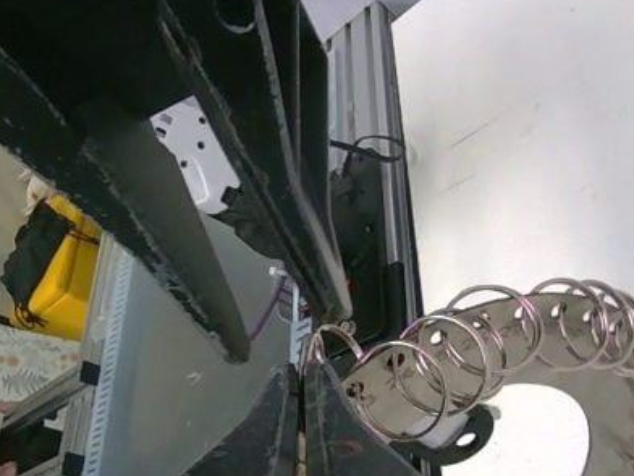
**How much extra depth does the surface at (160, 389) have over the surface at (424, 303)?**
23.2 centimeters

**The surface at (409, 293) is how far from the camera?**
55.2 centimeters

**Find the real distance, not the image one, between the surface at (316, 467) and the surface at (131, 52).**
10.8 centimeters

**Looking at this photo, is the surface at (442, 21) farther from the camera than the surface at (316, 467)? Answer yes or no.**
yes

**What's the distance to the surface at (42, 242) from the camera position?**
251.5 centimeters

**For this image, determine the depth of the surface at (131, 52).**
15.9 centimeters

